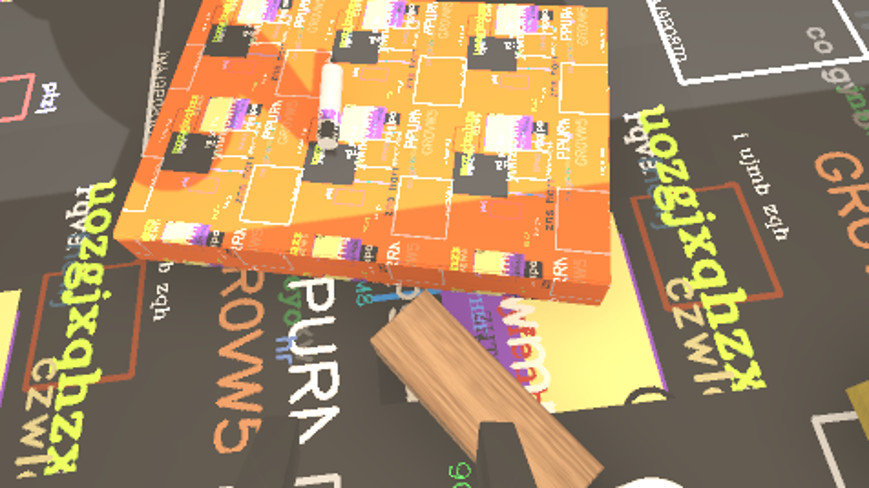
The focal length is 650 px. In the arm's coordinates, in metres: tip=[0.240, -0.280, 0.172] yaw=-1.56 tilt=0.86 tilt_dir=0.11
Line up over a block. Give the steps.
Block: pixel (481, 395)
Spot straight below the gripper: (421, 480)
Error right in the image ≈ 0.024 m
Error up in the image ≈ 0.029 m
Image right, in the arm's axes = (cos(yaw), sin(yaw)) = (cos(-1.56), sin(-1.56)) = (0.011, -1.000)
Image up, in the arm's axes = (-sin(yaw), cos(yaw)) = (1.000, 0.011)
Move = error right × image right + error up × image up = 0.024 × (0.011, -1.000) + 0.029 × (1.000, 0.011) = (0.029, -0.024) m
Target = tip + move = (0.240, -0.280) + (0.029, -0.024) = (0.269, -0.304) m
Distance to move = √(0.029² + (-0.024)²) = 0.038 m
Lined up before the move (within 0.02 m)? 0.038 ≥ 0.02, so no
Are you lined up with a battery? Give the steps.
Battery: pixel (329, 106)
Spot straight below the gripper: (421, 480)
Error right in the image ≈ -0.042 m
Error up in the image ≈ 0.157 m
Image right, in the arm's axes = (cos(yaw), sin(yaw)) = (cos(-1.56), sin(-1.56)) = (0.011, -1.000)
Image up, in the arm's axes = (-sin(yaw), cos(yaw)) = (1.000, 0.011)
Move = error right × image right + error up × image up = -0.042 × (0.011, -1.000) + 0.157 × (1.000, 0.011) = (0.157, 0.044) m
Target = tip + move = (0.240, -0.280) + (0.157, 0.044) = (0.397, -0.236) m
Distance to move = √(0.157² + 0.044²) = 0.163 m
Lined up (within 0.02 m)? 0.163 ≥ 0.02, so no
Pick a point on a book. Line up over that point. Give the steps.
Book: pixel (415, 156)
Spot straight below the gripper: (421, 480)
Error right in the image ≈ -0.002 m
Error up in the image ≈ 0.135 m
Image right, in the arm's axes = (cos(yaw), sin(yaw)) = (cos(-1.56), sin(-1.56)) = (0.011, -1.000)
Image up, in the arm's axes = (-sin(yaw), cos(yaw)) = (1.000, 0.011)
Move = error right × image right + error up × image up = -0.002 × (0.011, -1.000) + 0.135 × (1.000, 0.011) = (0.135, 0.003) m
Target = tip + move = (0.240, -0.280) + (0.135, 0.003) = (0.375, -0.277) m
Distance to move = √(0.135² + 0.003²) = 0.135 m
Lined up before the move (within 0.02 m)? 0.135 ≥ 0.02, so no
